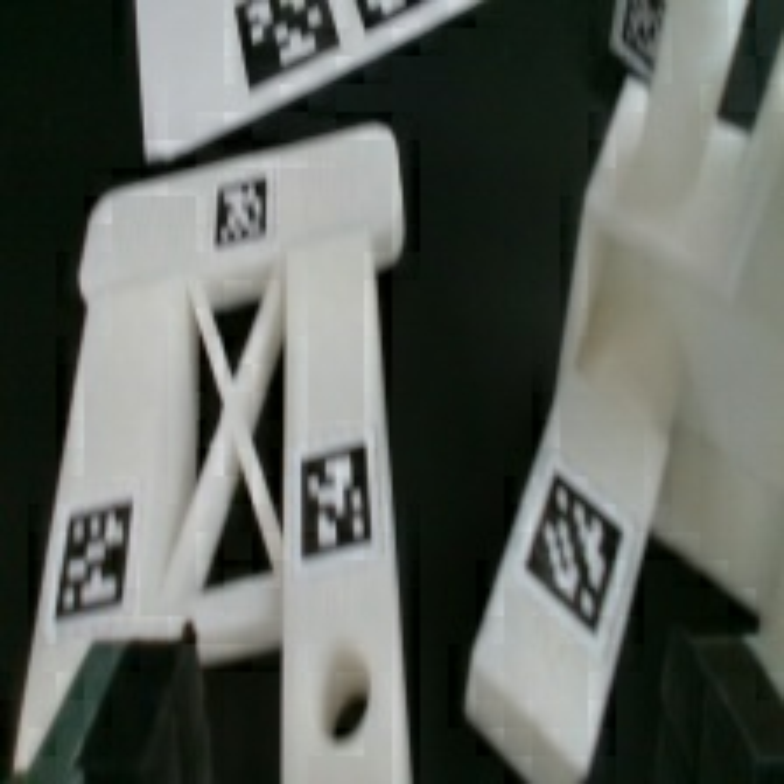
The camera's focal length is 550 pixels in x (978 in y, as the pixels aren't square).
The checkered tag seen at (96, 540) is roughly 18 mm across.
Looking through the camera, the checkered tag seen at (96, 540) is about 166 mm away.
